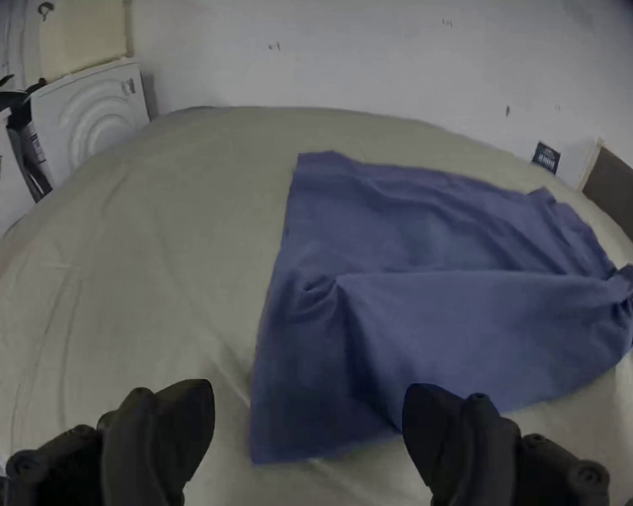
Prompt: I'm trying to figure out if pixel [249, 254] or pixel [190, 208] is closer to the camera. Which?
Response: Pixel [249, 254] sits closer.

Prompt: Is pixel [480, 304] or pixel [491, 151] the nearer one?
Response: Pixel [480, 304] is nearer the lens.

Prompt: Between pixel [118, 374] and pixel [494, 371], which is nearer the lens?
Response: Pixel [118, 374] is closest.

